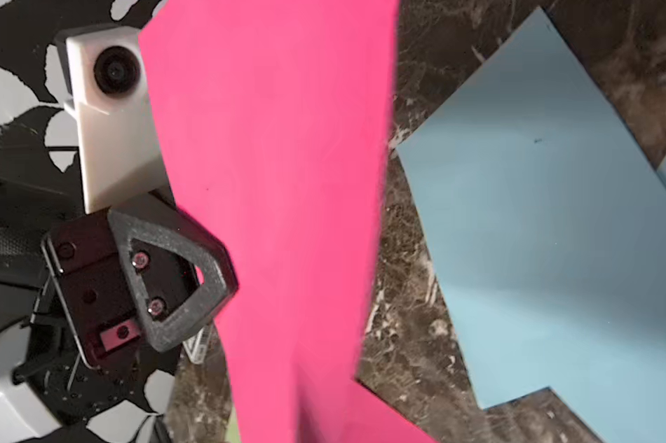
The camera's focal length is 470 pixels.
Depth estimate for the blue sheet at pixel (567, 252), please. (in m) around 0.276 metres
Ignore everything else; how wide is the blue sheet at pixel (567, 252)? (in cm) around 14.5 centimetres
